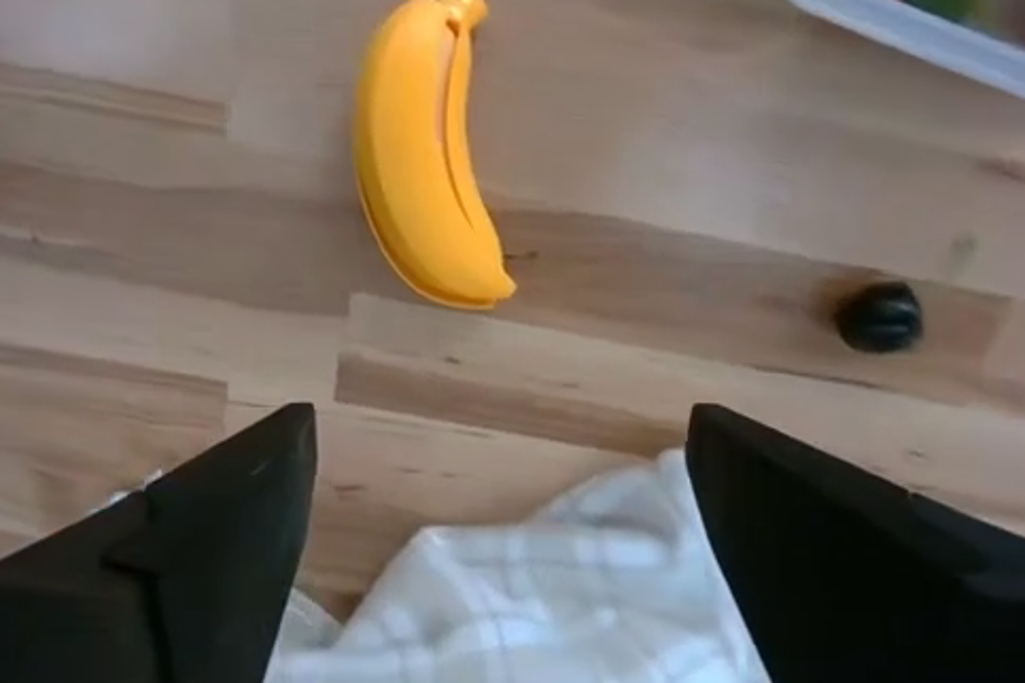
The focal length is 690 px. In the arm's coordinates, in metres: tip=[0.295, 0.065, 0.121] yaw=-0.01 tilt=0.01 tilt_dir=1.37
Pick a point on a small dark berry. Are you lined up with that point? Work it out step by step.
Small dark berry: at (877, 314)
Spot straight below the gripper: (488, 266)
Gap right in the picture ≈ 0.129 m
Gap up in the picture ≈ -0.020 m
Picture right, in the arm's axes = (cos(yaw), sin(yaw)) = (cos(-0.01), sin(-0.01)) = (1.000, -0.010)
Picture up, in the arm's axes = (-sin(yaw), cos(yaw)) = (0.010, 1.000)
Move = gap right × picture right + gap up × picture up = 0.129 × (1.000, -0.010) + (-0.020) × (0.010, 1.000) = (0.129, -0.021) m
Goal = tip + move = (0.295, 0.065) + (0.129, -0.021) = (0.424, 0.044) m
Distance to move = √(0.129² + (-0.021)²) = 0.131 m
Lined up (within 0.02 m)? 0.131 ≥ 0.02, so no
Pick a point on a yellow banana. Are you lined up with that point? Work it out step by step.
Yellow banana: at (431, 155)
Spot straight below the gripper: (488, 266)
Gap right in the picture ≈ -0.017 m
Gap up in the picture ≈ 0.034 m
Picture right, in the arm's axes = (cos(yaw), sin(yaw)) = (cos(-0.01), sin(-0.01)) = (1.000, -0.010)
Picture up, in the arm's axes = (-sin(yaw), cos(yaw)) = (0.010, 1.000)
Move = gap right × picture right + gap up × picture up = -0.017 × (1.000, -0.010) + 0.034 × (0.010, 1.000) = (-0.017, 0.034) m
Goal = tip + move = (0.295, 0.065) + (-0.017, 0.034) = (0.278, 0.099) m
Distance to move = √((-0.017)² + 0.034²) = 0.038 m
Lined up (within 0.02 m)? 0.038 ≥ 0.02, so no
